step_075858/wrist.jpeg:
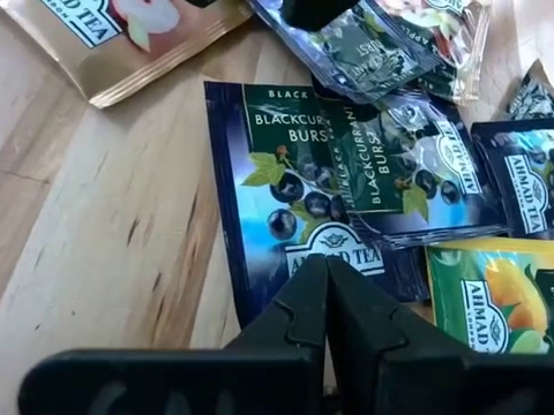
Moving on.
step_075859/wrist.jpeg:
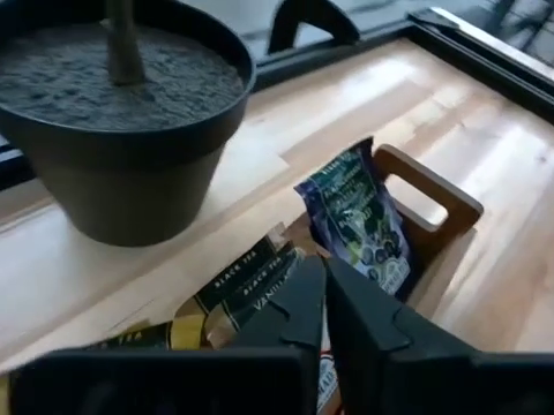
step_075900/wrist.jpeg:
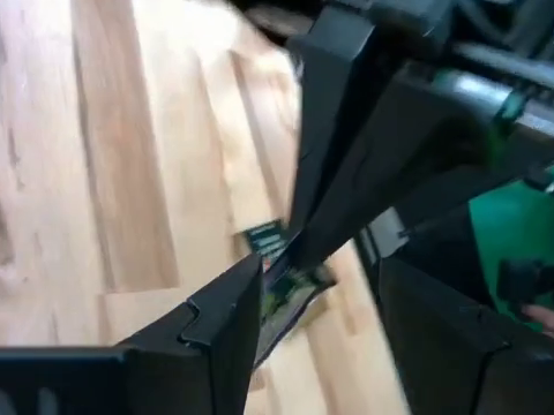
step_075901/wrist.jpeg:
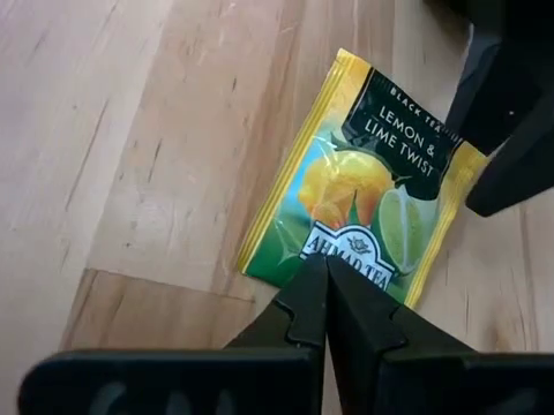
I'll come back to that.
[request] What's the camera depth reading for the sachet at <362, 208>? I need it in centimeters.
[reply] roughly 11.3 cm
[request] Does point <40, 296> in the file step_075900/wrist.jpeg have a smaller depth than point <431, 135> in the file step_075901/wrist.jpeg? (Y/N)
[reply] N
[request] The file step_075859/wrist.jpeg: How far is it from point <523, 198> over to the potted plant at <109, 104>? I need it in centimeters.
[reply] roughly 33.3 cm
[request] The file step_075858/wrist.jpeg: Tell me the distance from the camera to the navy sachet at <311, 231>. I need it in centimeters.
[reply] roughly 10.8 cm
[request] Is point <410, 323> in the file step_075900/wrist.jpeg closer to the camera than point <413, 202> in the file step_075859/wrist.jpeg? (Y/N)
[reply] Y
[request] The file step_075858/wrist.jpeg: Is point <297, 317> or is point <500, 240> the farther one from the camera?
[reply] point <500, 240>
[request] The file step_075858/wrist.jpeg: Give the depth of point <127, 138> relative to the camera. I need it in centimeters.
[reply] roughly 11.0 cm
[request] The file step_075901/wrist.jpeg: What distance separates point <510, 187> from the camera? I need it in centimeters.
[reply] roughly 11.8 cm
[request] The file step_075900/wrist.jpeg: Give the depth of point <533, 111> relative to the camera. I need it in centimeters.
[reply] roughly 10.1 cm
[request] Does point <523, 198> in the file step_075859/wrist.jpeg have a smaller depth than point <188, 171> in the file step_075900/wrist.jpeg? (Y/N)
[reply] N
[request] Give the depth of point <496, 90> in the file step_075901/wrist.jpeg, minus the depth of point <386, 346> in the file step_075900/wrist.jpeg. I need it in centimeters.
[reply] -17.7 cm
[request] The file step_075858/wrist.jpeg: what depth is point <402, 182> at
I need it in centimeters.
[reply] roughly 11.6 cm
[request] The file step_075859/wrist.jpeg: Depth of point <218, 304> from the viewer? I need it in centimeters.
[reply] roughly 14.5 cm
